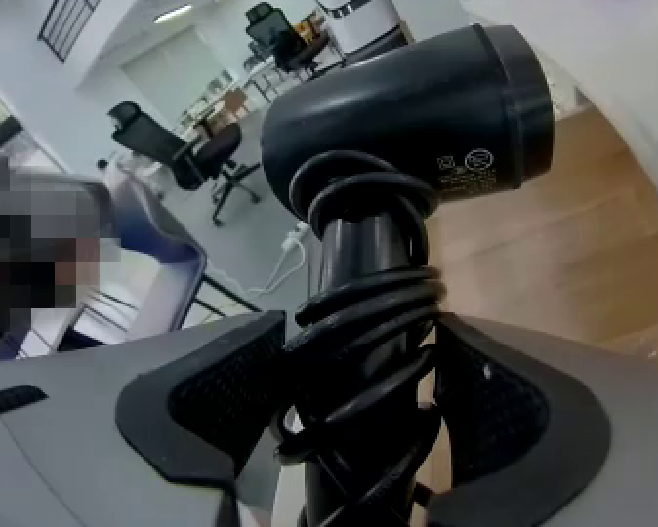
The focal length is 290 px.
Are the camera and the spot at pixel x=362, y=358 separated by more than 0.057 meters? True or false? True.
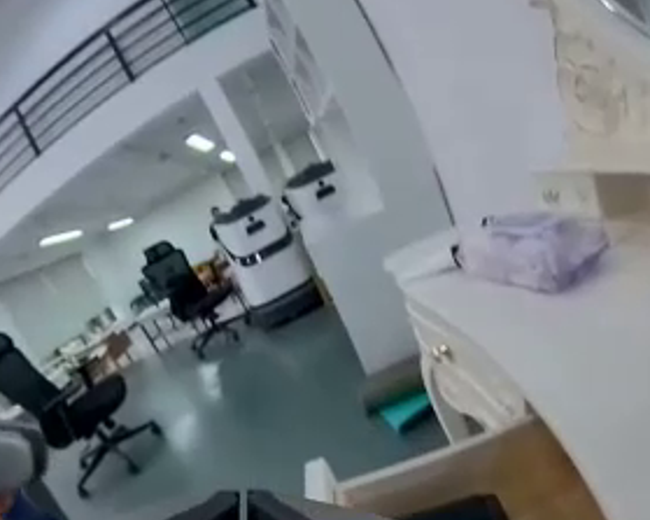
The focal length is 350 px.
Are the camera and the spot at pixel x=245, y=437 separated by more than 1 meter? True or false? True.
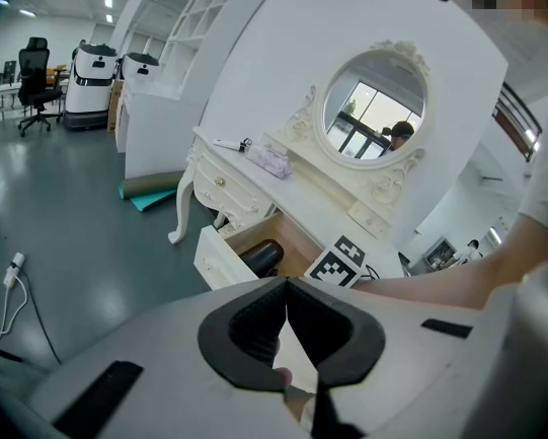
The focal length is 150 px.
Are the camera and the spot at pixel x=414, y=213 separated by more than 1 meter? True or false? False.
